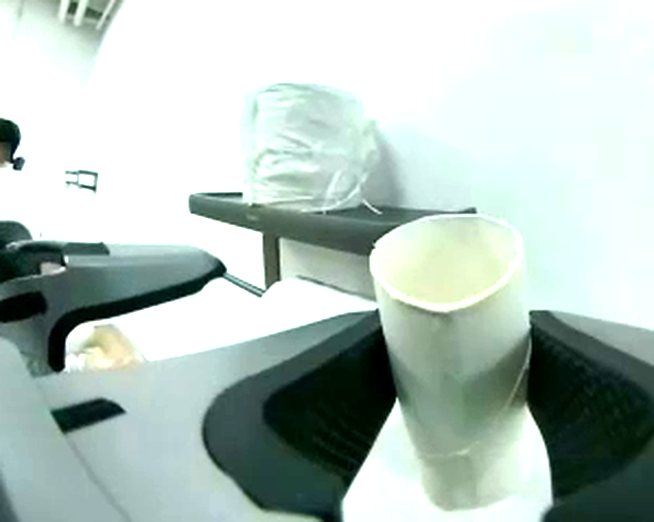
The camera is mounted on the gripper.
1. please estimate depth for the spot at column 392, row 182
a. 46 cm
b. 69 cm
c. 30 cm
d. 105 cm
c
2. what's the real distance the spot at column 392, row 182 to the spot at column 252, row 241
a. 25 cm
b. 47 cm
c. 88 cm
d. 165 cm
a
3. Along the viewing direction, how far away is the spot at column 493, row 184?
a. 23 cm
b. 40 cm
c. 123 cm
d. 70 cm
a
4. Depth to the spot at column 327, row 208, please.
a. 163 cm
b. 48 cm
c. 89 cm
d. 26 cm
d
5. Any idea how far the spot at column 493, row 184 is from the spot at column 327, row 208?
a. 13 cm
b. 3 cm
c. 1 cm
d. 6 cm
a
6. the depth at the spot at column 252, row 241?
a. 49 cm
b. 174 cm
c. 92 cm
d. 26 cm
a
